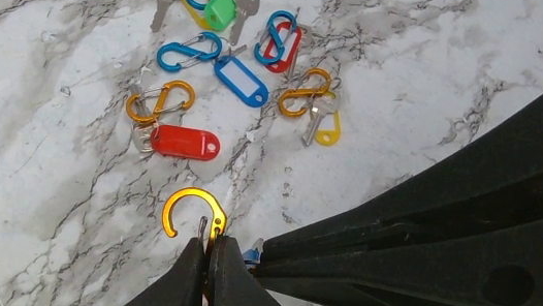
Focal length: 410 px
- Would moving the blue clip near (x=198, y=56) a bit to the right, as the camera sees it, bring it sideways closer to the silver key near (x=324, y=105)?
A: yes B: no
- A
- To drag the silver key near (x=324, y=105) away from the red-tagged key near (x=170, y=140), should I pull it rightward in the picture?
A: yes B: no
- A
